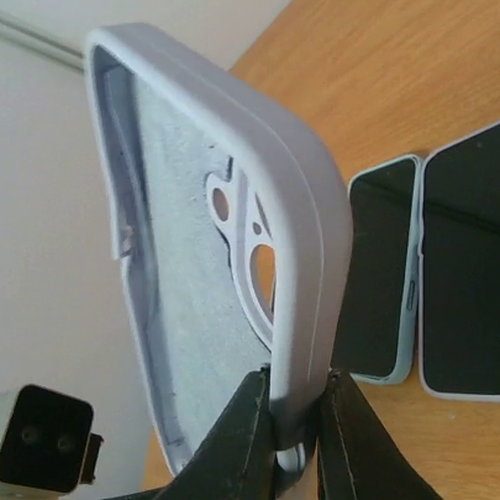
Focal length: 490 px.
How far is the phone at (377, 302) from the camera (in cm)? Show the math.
Real span ≈ 15.2 cm
Edge pixels: (369, 381), (392, 159)
Span in the image = √((392 - 369)² + (381 - 159)²) = 223 px
Distance = focal length · real span / span in the image = 490 · 15.2 / 223 = 33.4 cm
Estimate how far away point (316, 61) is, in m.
0.516
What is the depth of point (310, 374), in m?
0.078
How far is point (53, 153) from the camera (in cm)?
69.7
